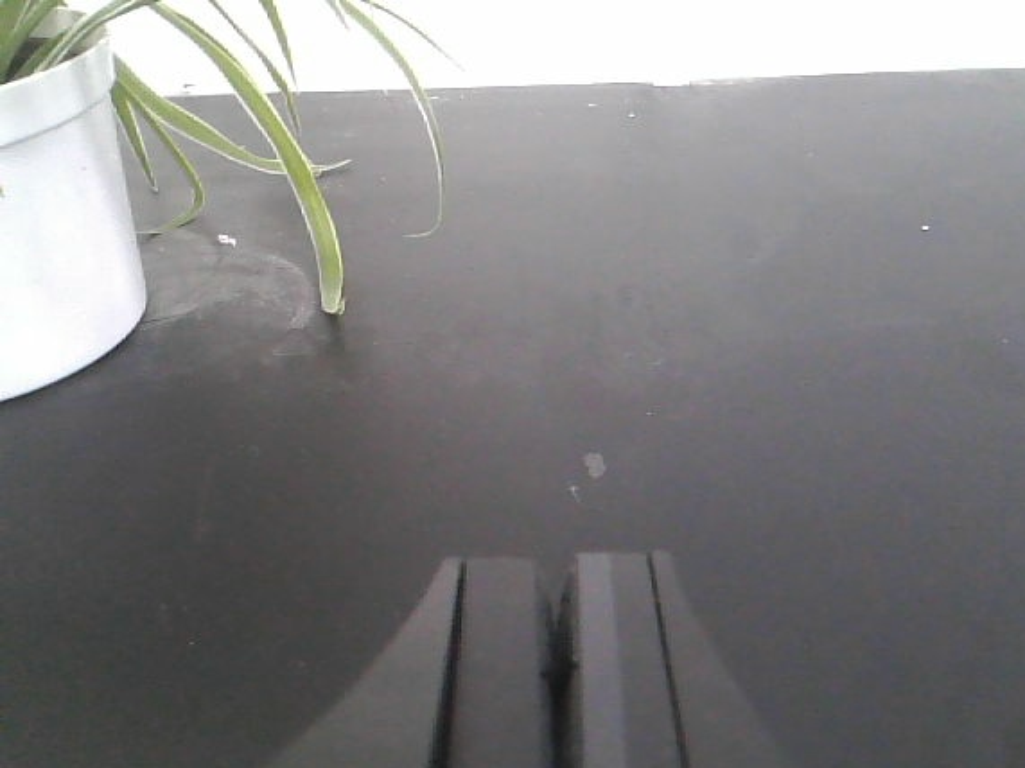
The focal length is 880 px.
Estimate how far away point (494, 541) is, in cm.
31.1
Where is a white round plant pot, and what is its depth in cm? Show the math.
Location: (74, 296)
Opposite edges: (72, 58), (72, 372)
Span in pixels = 372 - 58 = 314 px
Physical span ~ 13.6 cm
Distance from the camera = focal length * physical span / span in pixels = 880 * 13.6 / 314 = 38.1 cm
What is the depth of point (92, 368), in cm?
40.7
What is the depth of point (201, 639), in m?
0.28
